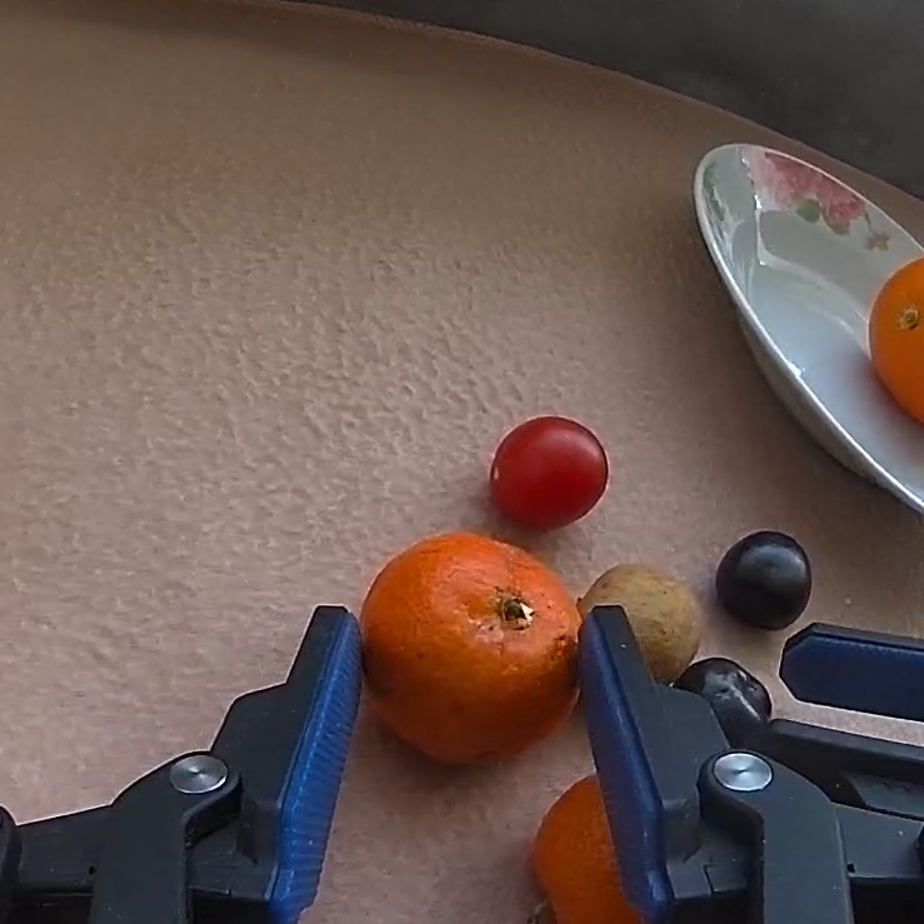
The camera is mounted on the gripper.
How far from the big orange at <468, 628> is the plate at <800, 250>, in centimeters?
23.4 cm
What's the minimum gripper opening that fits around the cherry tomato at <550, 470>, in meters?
0.025 m
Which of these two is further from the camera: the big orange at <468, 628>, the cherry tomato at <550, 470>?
the cherry tomato
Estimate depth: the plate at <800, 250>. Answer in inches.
11.1 in
